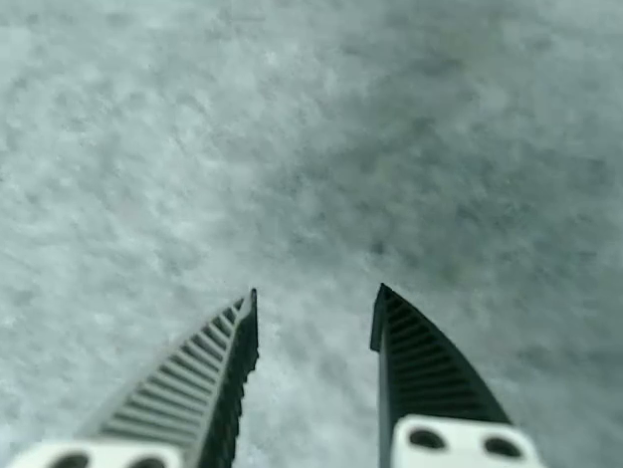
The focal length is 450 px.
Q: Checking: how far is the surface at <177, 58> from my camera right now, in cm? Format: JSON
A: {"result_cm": 14.1}
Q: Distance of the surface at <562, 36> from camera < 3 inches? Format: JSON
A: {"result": false}
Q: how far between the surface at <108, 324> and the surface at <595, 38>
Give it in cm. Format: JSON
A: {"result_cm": 17.3}
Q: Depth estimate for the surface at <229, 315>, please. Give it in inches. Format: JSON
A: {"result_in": 4.6}
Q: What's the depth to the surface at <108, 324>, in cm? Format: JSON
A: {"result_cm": 15.4}
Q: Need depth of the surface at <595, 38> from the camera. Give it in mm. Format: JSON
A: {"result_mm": 124}
